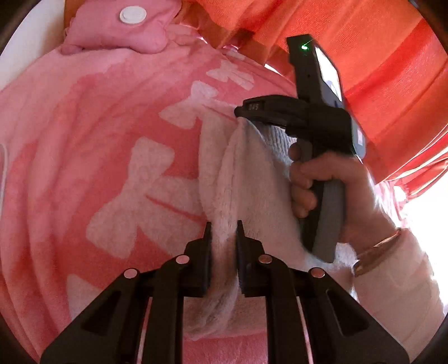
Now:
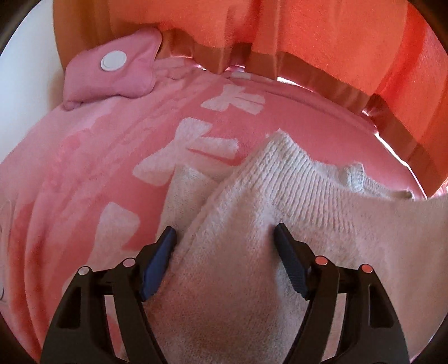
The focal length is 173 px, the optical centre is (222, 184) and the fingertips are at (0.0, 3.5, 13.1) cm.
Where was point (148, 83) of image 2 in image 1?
[161, 43]
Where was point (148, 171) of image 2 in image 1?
[175, 116]
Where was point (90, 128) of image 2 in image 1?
[104, 73]
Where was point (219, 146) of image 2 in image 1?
[226, 108]
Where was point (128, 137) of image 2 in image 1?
[148, 86]
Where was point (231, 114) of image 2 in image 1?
[230, 85]
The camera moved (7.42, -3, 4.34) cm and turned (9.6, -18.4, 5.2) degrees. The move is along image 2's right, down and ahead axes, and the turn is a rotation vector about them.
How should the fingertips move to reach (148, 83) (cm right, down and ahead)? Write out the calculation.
Same point in image 1: (161, 43)
Lens distortion: too large to triangulate
Depth: about 23.7 cm
Right of the camera: about -12.6 cm
Down from the camera: about -17.2 cm
Offset = (right, down, depth) - fingertips = (-12.6, -17.2, 23.7) - (0.0, 3.5, 13.1) = (-12.6, -20.7, 10.6) cm
Is that point where the fingertips would close? no
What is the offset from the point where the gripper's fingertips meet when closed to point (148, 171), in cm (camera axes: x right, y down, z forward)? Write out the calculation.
Same point in image 1: (175, 116)
Lens distortion: small
Without the rotation = (175, 116) rotated by (-9.6, 18.4, -5.2) degrees = (228, 151)
Disparity in x = 228 - 148 = 80 px
Pixels from centre = 228 - 222 = 6 px
Depth = (focal length * move right - pixels from centre * move ahead) / disparity = (173 * 7.42 - 6 * 4.34) / 80 = (1283.66 - 26.04) / 80 = 1257.62 / 80 = 15.7 cm
Right of the camera: about -7.1 cm
Down from the camera: about -1.3 cm
Offset = (right, down, depth) - fingertips = (-7.1, -1.3, 15.7) - (0.0, 3.5, 13.1) = (-7.1, -4.8, 2.6) cm
Is that point where the fingertips would close? no
